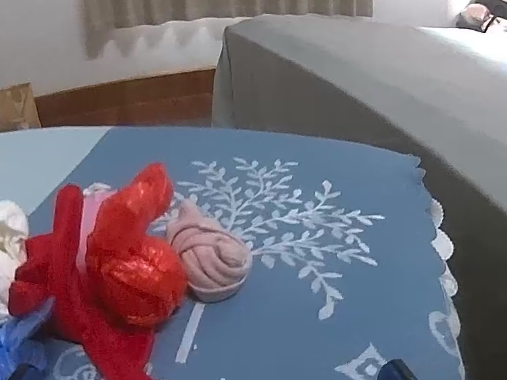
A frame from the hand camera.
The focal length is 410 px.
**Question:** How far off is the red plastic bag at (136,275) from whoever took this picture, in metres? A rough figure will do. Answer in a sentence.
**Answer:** From the lens, the red plastic bag at (136,275) is about 0.19m away.

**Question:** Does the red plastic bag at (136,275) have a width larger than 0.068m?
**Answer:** no

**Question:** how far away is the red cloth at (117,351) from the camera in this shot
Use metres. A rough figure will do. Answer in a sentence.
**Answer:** The red cloth at (117,351) is at a depth of 0.20m.

